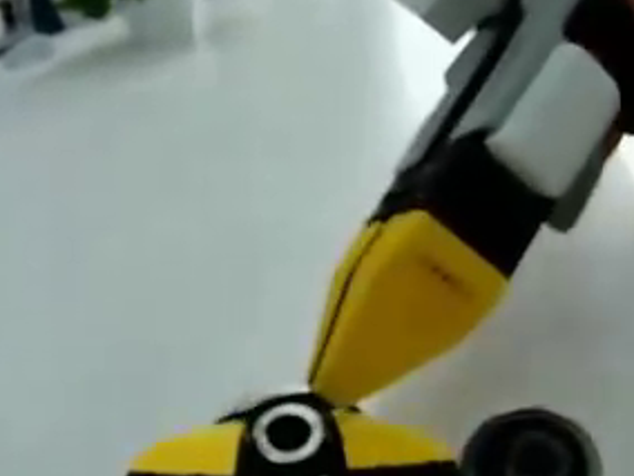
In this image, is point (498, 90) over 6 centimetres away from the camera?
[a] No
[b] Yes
b
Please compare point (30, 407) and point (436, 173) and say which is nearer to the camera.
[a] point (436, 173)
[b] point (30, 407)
a
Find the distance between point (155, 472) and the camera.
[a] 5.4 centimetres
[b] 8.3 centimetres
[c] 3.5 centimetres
b
